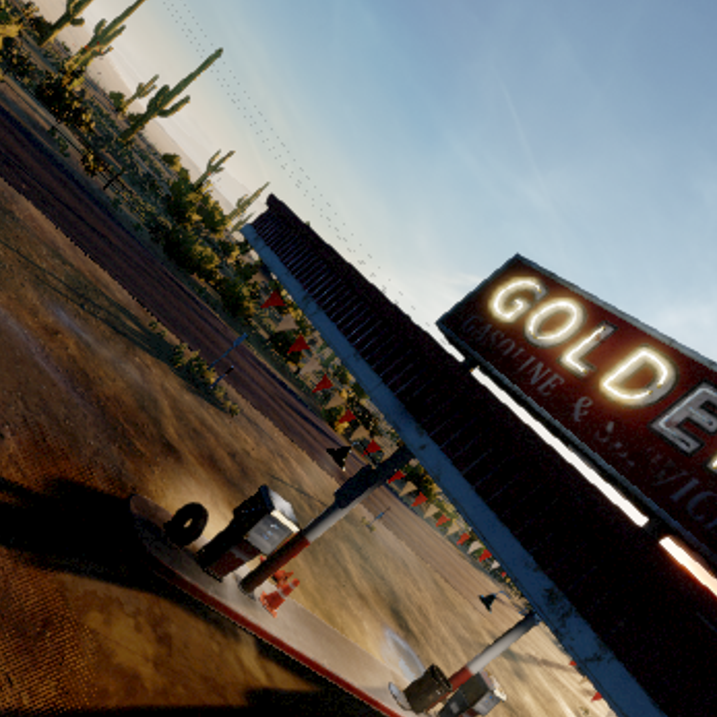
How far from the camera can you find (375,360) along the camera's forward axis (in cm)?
654

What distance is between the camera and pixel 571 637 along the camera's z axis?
3.76 meters

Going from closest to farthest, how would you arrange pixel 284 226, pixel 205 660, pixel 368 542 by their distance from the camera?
1. pixel 205 660
2. pixel 284 226
3. pixel 368 542

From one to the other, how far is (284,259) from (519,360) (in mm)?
3448

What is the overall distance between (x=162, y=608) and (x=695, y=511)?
6.55 meters

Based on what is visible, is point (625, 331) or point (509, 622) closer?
point (625, 331)

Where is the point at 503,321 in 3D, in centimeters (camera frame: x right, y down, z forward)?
(194, -48, 899)

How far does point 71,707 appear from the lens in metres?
5.98

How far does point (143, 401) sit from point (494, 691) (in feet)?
32.8

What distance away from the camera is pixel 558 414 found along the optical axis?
24.5 feet

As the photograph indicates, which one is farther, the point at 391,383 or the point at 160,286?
the point at 160,286

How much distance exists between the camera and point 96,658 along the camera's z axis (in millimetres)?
6920

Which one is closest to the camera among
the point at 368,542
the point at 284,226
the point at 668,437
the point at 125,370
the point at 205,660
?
the point at 668,437

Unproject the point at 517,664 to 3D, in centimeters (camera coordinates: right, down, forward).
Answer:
(736, 1422, 3019)

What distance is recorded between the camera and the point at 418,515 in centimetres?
3906

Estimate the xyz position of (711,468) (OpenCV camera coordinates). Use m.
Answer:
(3.24, 1.02, 6.12)

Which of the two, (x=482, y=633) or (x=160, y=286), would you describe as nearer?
(x=160, y=286)

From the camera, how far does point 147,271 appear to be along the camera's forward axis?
23.2m

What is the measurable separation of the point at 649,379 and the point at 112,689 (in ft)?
21.5

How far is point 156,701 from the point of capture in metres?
7.09

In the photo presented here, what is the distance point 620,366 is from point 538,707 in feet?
79.9

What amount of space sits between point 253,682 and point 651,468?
6298 millimetres

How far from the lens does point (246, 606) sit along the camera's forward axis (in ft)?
34.2
